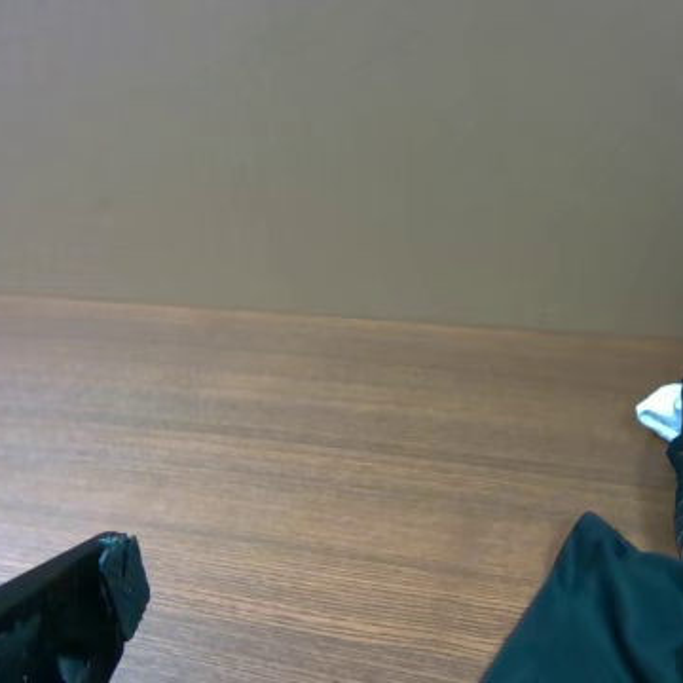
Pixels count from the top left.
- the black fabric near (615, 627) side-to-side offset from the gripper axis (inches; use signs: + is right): +3.6
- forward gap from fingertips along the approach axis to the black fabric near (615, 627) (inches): 5.7
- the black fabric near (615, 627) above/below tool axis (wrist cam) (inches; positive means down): +7.3
